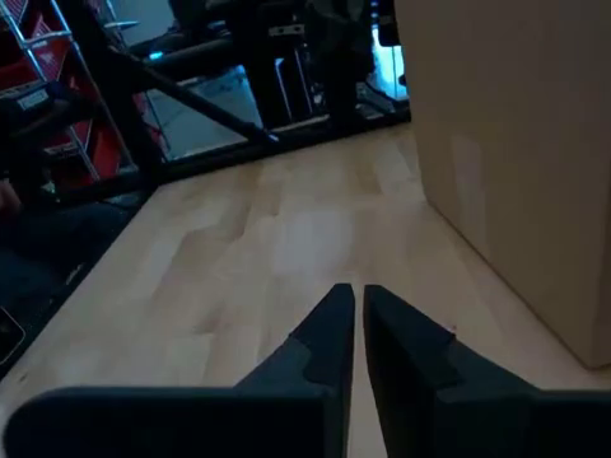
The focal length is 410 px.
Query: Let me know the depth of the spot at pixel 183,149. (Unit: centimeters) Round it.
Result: 81
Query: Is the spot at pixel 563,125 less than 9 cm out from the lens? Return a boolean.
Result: false
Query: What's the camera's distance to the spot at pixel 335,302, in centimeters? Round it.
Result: 9
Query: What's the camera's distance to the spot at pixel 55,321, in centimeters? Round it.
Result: 44
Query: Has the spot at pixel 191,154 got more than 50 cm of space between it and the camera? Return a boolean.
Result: true
